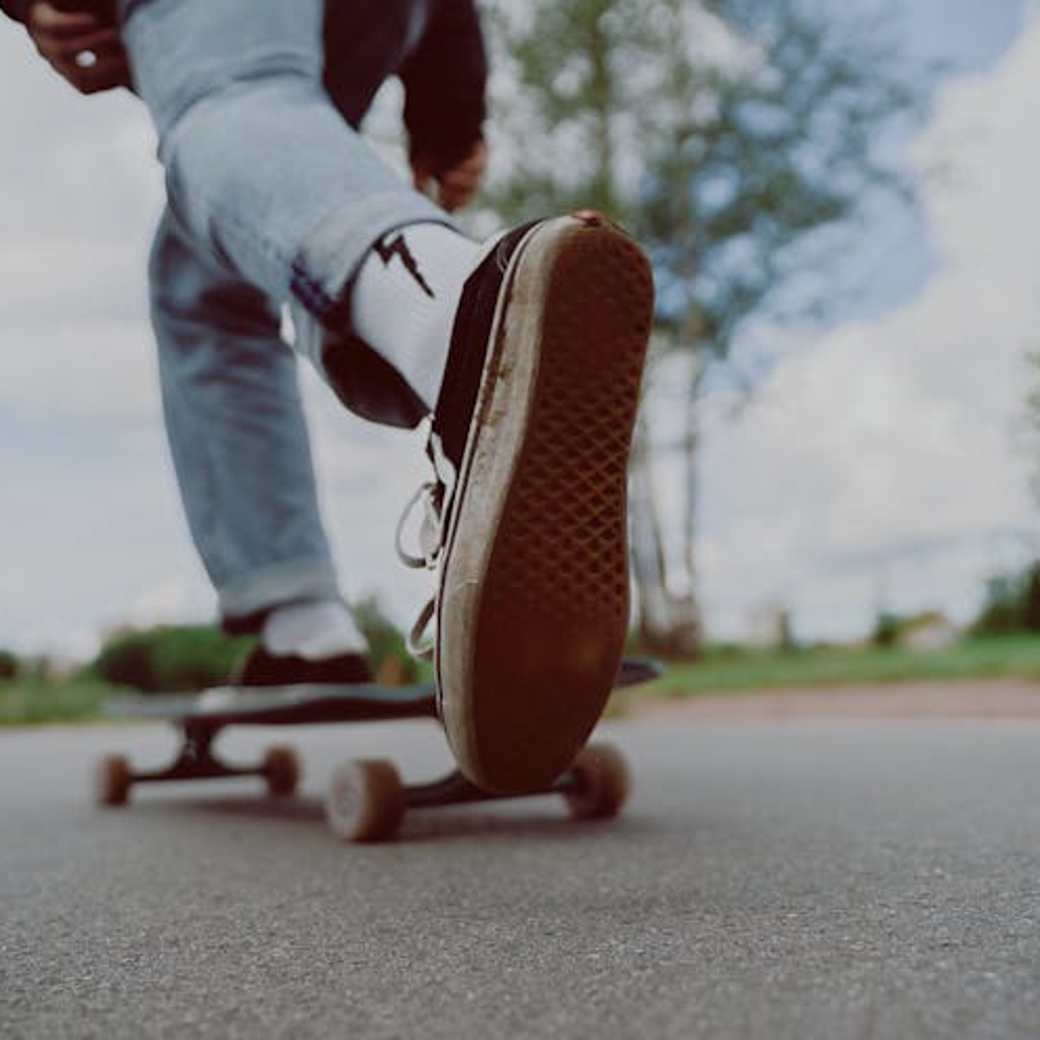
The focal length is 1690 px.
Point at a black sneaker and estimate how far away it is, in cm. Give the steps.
Location: (535, 493)
Edges: (510, 791), (565, 217)
Apparent size = sqrt((565 - 510)^2 + (791 - 217)^2) = 577 px
Real size ≈ 29.6 cm
Depth = focal length * real size / apparent size = 1690 * 29.6 / 577 = 86.7 cm
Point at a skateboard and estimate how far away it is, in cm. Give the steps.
Location: (361, 778)
Edges: (105, 757), (625, 770)
Apparent size = sqrt((625 - 105)^2 + (770 - 757)^2) = 520 px
Real size ≈ 39.7 cm
Depth = focal length * real size / apparent size = 1690 * 39.7 / 520 = 129.0 cm
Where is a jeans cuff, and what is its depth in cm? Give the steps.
Location: (351, 248)
Edges: (298, 302), (409, 189)
Apparent size = sqrt((409 - 298)^2 + (302 - 189)^2) = 158 px
Real size ≈ 8.9 cm
Depth = focal length * real size / apparent size = 1690 * 8.9 / 158 = 95.2 cm
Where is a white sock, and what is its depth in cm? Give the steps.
Location: (414, 300)
Edges: (412, 388), (422, 225)
Apparent size = sqrt((422 - 412)^2 + (388 - 225)^2) = 163 px
Real size ≈ 9.0 cm
Depth = focal length * real size / apparent size = 1690 * 9.0 / 163 = 93.3 cm
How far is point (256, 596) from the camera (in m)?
1.36
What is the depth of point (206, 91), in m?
1.02
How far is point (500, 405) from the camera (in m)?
0.87
